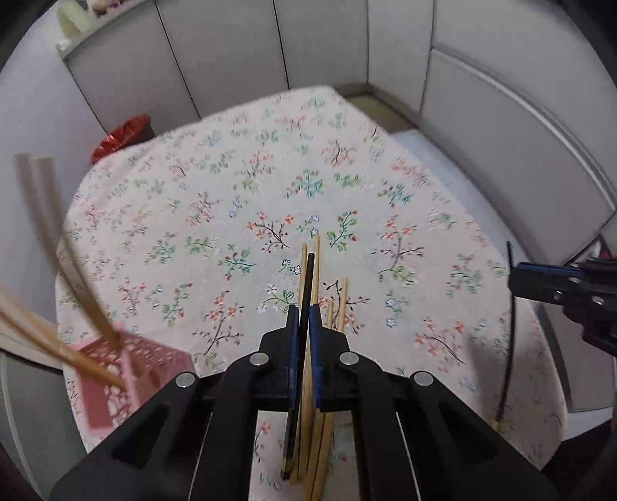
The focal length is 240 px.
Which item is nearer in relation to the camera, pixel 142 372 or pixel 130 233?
pixel 142 372

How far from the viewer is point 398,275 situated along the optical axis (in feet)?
0.704

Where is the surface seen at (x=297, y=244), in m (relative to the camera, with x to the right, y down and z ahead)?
(-0.007, -0.011, 0.245)

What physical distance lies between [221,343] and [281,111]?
38.2cm

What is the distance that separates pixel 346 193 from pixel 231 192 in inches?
5.74

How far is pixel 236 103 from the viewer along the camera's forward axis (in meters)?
0.806

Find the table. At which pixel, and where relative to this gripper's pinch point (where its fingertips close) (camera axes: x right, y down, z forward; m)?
(231, 200), offset (-0.091, -0.103, 0.153)

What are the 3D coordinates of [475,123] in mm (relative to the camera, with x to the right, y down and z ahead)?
(517, -398, 494)

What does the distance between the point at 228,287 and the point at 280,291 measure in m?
0.055

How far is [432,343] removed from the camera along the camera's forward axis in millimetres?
179

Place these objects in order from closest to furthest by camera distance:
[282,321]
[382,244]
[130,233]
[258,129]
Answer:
1. [282,321]
2. [382,244]
3. [130,233]
4. [258,129]

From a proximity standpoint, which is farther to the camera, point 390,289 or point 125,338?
point 390,289

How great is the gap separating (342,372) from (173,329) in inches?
8.26

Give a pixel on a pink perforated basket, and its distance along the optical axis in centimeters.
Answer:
(127,370), 10.4 centimeters

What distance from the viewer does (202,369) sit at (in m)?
0.194

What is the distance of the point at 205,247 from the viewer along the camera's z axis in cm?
25.6

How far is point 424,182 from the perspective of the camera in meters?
0.264

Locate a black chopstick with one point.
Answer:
[307,281]

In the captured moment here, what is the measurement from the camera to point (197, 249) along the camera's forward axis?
256 millimetres

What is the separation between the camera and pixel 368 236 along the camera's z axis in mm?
241
